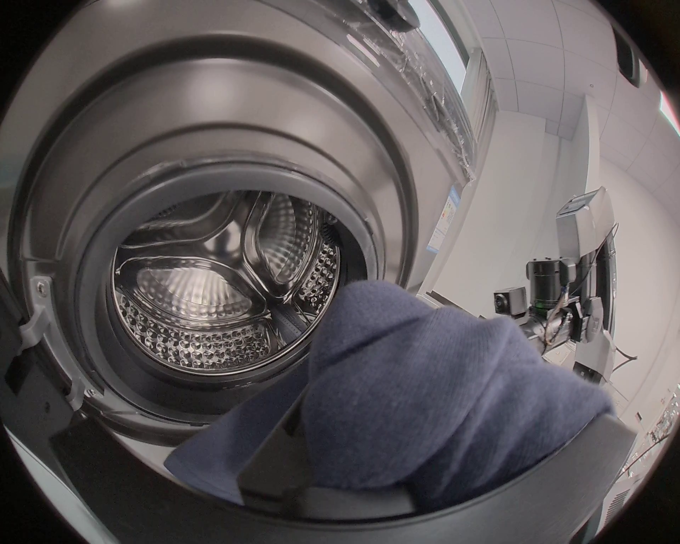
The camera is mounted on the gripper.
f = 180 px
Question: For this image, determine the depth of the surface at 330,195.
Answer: The distance from the camera to the surface at 330,195 is 5.3 inches.

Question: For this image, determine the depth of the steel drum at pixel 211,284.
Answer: The distance from the camera to the steel drum at pixel 211,284 is 15.1 inches.

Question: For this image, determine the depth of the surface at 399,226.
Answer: The distance from the camera to the surface at 399,226 is 8.3 inches.

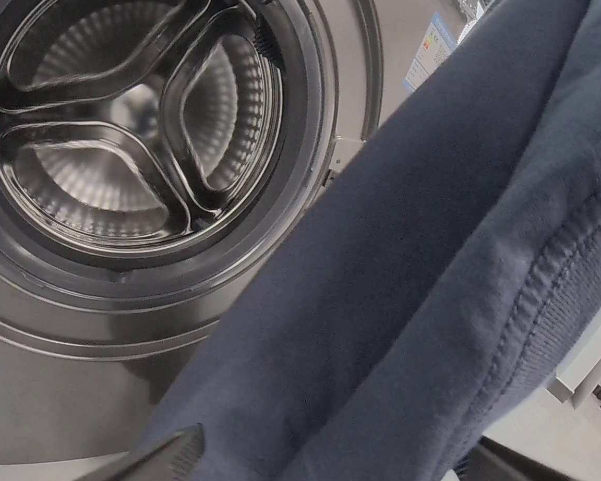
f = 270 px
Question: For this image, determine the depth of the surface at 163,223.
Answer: The distance from the camera to the surface at 163,223 is 19.8 inches.

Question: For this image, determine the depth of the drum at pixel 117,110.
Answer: The distance from the camera to the drum at pixel 117,110 is 14.7 inches.

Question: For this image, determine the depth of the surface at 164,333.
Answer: The distance from the camera to the surface at 164,333 is 10.8 inches.

